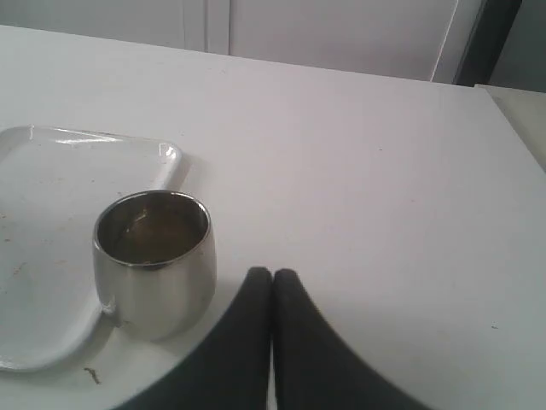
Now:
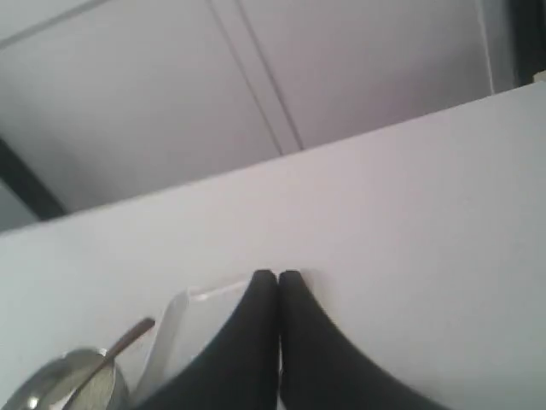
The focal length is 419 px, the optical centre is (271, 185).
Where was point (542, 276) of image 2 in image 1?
[429, 236]
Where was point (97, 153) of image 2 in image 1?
out of view
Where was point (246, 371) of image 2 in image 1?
on the gripper
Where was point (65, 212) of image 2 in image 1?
out of view
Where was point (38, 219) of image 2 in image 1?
out of view
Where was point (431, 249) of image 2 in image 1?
[330, 187]
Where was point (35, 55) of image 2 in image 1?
out of view
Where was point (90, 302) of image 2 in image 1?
out of view
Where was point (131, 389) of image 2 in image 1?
out of view
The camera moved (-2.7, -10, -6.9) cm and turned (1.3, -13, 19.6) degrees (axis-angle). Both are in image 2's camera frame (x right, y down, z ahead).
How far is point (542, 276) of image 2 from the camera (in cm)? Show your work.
In image 1: (429, 236)
Lens distortion: small
Without the rotation = (429, 236) rotated by (-1.3, 13, -19.6) degrees = (560, 172)
Parallax in y = 172 - 276 = -104 px
Pixels from centre = 172 - 185 = -13 px
Depth = (focal length × move down - pixels from centre × move ahead) / parallax = (419 × (-10) - (-13) × (-6.9)) / (-104) = (-4190 - 89.7) / (-104) = -4279.7 / (-104) = 41.2 cm
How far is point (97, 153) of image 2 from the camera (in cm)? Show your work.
In image 1: out of view, so can't triangulate
Depth ≈ 104.2 cm
